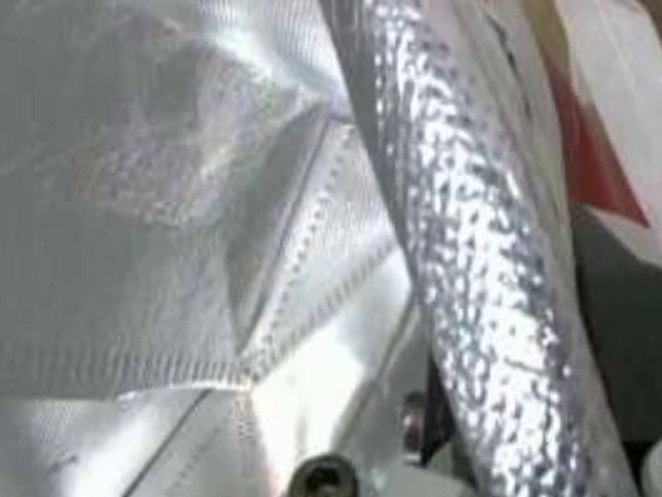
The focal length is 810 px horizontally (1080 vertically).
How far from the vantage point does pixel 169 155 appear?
24.5 centimetres

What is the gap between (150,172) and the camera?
247 millimetres

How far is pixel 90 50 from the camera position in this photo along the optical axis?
0.237m

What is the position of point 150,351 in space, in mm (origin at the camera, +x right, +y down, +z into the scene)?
(-52, 23, 252)

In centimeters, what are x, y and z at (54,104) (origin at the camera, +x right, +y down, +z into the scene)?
(-7.5, -3.0, 23.9)

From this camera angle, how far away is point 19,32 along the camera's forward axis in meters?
0.232

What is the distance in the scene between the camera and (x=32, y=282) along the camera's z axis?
9.66 inches

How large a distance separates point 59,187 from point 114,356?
0.040 meters

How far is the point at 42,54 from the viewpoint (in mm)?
235

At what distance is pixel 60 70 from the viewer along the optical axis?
0.777 ft

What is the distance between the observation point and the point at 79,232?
24.7cm

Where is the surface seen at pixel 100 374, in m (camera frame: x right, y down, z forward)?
(-0.066, 0.028, 0.252)

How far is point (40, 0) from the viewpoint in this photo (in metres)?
0.231
